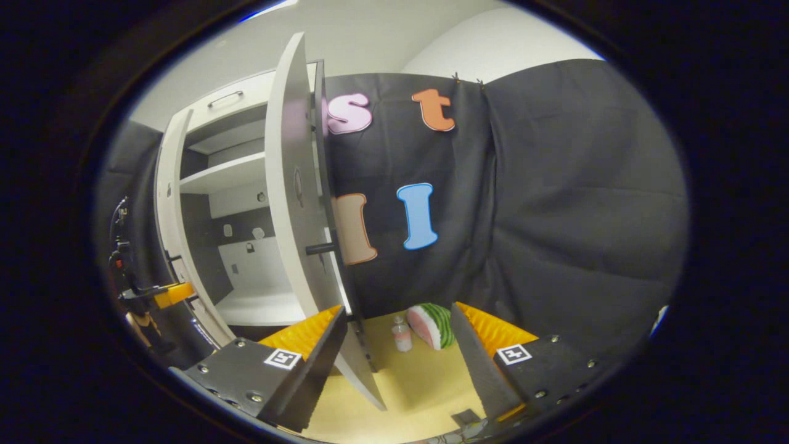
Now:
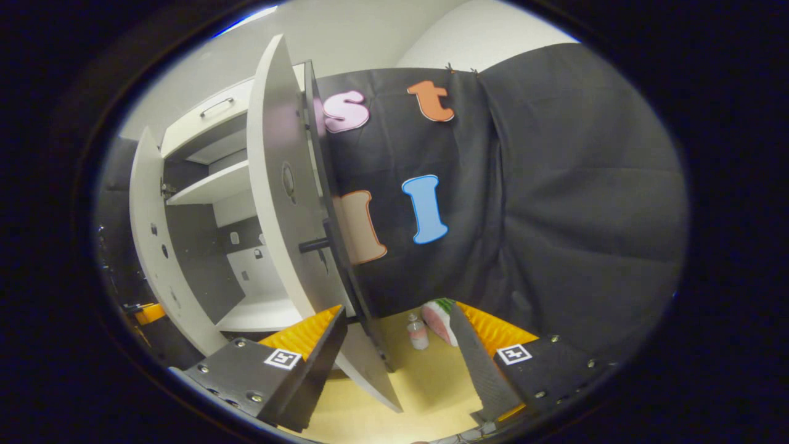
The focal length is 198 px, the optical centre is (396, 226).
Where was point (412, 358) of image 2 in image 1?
[395, 359]
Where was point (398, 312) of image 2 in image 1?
[383, 314]
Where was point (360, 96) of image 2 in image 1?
[365, 99]
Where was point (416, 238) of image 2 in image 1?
[407, 244]
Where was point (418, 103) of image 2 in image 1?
[421, 111]
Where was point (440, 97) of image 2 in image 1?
[443, 107]
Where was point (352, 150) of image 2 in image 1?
[351, 153]
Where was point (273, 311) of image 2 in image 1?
[259, 307]
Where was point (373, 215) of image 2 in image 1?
[366, 218]
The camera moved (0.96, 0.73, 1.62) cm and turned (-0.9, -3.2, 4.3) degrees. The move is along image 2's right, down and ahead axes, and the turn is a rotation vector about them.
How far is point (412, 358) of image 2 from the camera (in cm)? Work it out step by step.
Match in image 1: (395, 359)
Lens distortion: too large to triangulate
Estimated depth ≈ 50.4 cm
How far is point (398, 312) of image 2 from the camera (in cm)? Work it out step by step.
Match in image 1: (383, 314)
Lens distortion: too large to triangulate
Estimated depth ≈ 77.2 cm
